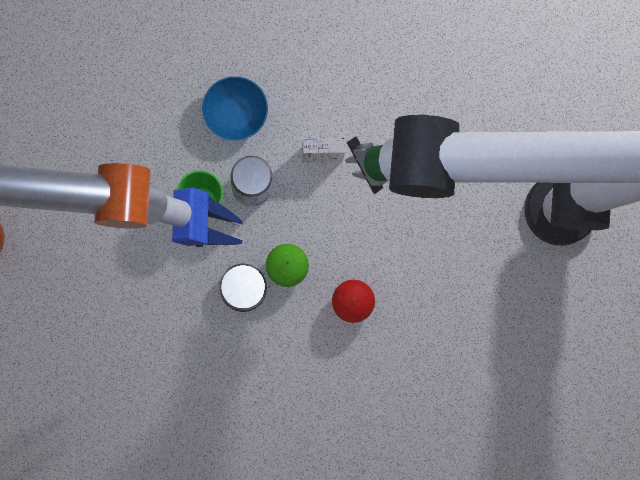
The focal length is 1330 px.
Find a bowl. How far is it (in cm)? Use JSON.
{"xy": [235, 108], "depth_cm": 246.8}
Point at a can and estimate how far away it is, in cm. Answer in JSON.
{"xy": [251, 181], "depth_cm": 234.2}
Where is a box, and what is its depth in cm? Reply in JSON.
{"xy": [323, 149], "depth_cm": 238.4}
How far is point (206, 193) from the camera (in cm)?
208.6
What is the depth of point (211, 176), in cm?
235.9
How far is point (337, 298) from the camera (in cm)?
237.1
